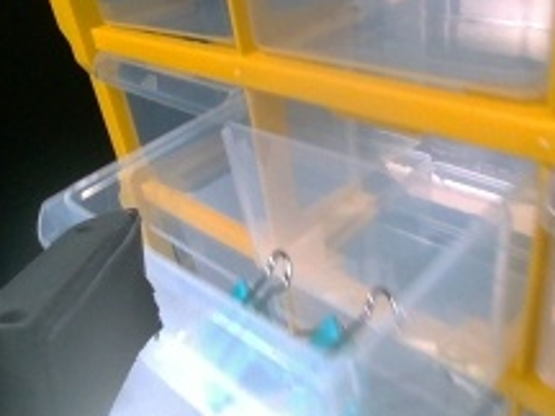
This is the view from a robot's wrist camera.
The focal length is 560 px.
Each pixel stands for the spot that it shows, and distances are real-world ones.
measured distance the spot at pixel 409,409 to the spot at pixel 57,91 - 45.9 inches
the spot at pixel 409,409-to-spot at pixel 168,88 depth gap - 4.8 inches
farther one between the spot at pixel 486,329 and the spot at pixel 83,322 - the spot at pixel 486,329
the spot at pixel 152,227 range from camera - 7.9 inches
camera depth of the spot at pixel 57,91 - 45.6 inches
